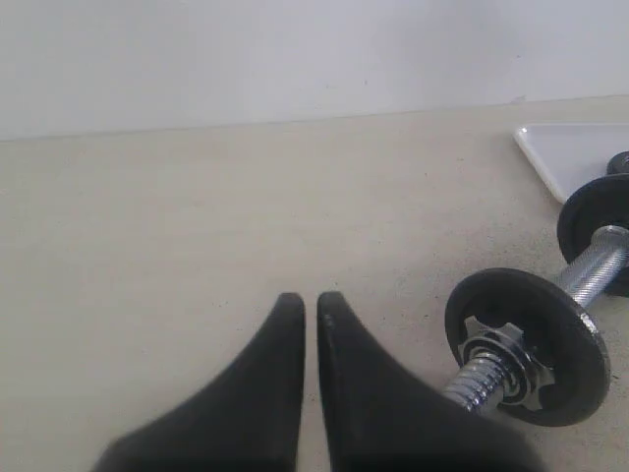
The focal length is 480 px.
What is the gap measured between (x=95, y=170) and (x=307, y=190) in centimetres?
24.2

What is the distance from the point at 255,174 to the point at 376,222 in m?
0.156

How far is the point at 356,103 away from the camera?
2.138 ft

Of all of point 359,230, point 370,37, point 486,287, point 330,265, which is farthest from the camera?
point 370,37

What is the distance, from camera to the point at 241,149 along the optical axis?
578mm

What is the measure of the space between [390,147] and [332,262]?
22.2 centimetres

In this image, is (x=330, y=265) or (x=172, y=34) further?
(x=172, y=34)

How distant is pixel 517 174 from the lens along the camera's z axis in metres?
0.508

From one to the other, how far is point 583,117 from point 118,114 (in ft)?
1.957

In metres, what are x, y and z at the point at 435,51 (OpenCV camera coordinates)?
(0.157, -0.207, 0.621)

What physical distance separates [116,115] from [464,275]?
1.583 ft

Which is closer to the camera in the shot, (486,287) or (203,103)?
(486,287)

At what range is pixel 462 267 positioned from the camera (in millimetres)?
387

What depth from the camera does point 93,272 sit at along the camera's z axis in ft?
1.303

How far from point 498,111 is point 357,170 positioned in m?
0.252

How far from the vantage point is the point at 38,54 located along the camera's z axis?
0.579 metres

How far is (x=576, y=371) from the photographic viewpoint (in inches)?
8.91

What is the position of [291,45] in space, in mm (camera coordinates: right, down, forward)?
(-26, -208, 600)

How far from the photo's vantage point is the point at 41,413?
292mm

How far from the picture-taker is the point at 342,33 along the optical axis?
59.8 centimetres

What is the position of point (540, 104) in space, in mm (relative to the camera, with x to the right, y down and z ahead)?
(308, -148, 662)

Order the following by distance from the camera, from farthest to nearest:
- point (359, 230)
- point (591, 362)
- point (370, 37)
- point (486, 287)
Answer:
point (370, 37)
point (359, 230)
point (486, 287)
point (591, 362)

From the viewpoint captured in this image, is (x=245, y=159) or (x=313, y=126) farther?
(x=313, y=126)
